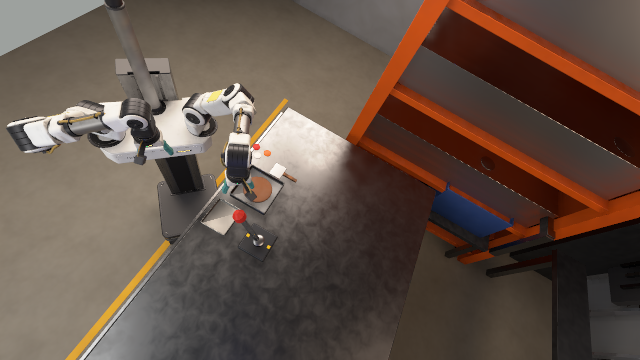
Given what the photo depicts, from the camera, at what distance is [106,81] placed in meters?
2.60

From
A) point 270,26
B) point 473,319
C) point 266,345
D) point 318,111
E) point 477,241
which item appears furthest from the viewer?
point 270,26

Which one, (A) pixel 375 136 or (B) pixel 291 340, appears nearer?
(B) pixel 291 340

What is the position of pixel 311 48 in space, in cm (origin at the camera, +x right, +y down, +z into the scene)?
(-10.8, -167.5, 353.8)

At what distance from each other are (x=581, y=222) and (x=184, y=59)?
3621mm

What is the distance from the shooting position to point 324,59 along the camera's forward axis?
11.497 ft

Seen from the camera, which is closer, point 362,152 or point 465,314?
point 362,152

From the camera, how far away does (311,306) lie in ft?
4.47

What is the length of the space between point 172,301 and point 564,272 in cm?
254.9

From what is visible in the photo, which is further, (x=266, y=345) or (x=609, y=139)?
(x=609, y=139)

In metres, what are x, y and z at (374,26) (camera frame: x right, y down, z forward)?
(0.720, -2.027, 3.669)

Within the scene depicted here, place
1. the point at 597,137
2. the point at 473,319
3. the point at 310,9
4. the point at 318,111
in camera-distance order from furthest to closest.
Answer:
the point at 310,9
the point at 318,111
the point at 473,319
the point at 597,137

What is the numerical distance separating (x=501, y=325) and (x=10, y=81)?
4765 millimetres

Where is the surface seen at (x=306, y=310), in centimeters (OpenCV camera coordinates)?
(-6.6, 63.3, 134.8)

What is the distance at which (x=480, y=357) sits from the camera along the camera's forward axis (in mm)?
2303

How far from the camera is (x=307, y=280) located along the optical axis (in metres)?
1.41

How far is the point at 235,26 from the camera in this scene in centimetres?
337.1

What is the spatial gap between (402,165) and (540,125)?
32.47 inches

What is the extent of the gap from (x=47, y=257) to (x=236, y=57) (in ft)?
8.08

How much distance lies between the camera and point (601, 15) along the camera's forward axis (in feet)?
3.45

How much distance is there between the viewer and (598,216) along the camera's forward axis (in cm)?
161.4

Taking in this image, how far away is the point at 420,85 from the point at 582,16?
2.233 ft

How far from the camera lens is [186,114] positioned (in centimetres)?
110.8
